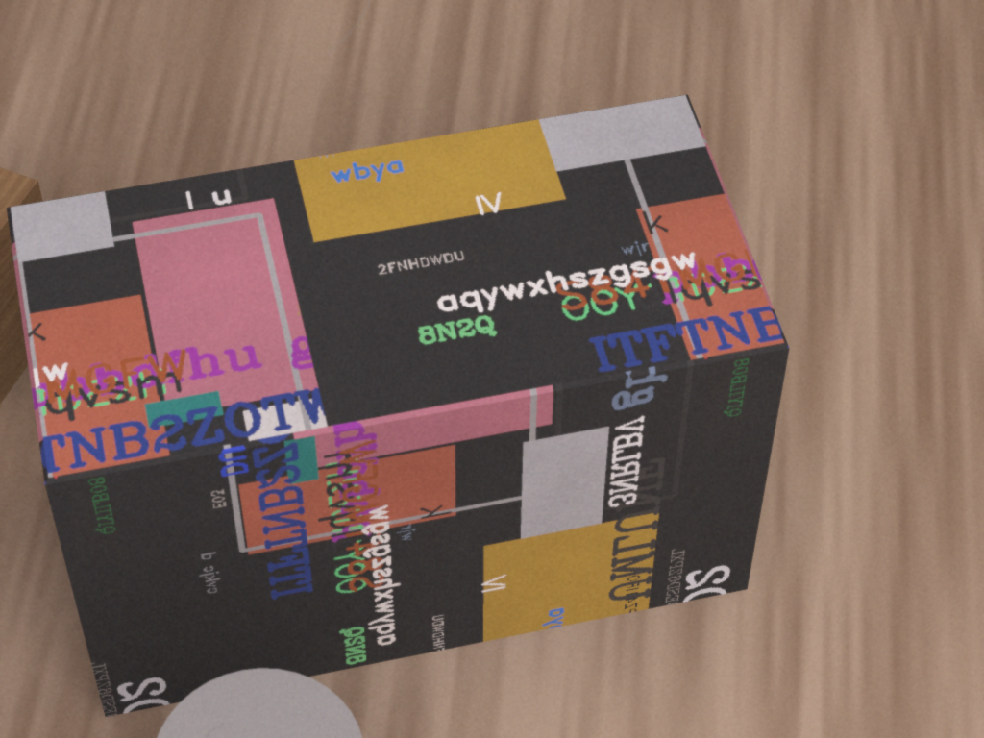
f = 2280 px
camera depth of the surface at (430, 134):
541 millimetres
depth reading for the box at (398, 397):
392 millimetres
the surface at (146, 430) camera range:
387 millimetres
